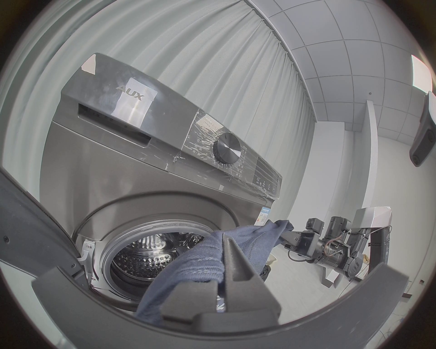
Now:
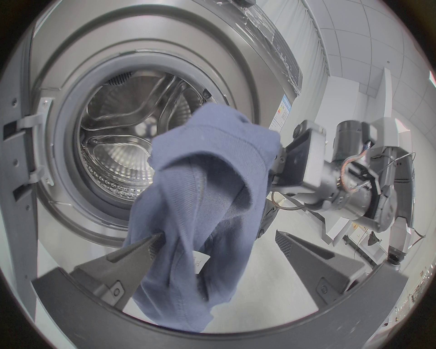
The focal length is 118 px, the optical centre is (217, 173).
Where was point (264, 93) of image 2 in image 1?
[244, 217]
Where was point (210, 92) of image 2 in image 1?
[203, 236]
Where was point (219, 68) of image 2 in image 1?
[209, 219]
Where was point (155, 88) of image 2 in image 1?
hidden
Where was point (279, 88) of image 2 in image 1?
[258, 206]
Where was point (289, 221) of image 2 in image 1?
[287, 273]
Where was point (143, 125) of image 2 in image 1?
hidden
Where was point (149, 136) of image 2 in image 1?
hidden
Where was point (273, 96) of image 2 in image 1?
[252, 214]
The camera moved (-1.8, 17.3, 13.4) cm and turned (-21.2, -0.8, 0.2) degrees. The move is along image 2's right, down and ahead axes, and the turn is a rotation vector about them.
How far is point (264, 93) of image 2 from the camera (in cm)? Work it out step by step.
Same point in image 1: (244, 217)
Lens distortion: too large to triangulate
Depth by eye ≈ 21.1 cm
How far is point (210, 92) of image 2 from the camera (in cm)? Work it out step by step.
Same point in image 1: (203, 236)
Lens distortion: too large to triangulate
Depth by eye ≈ 16.2 cm
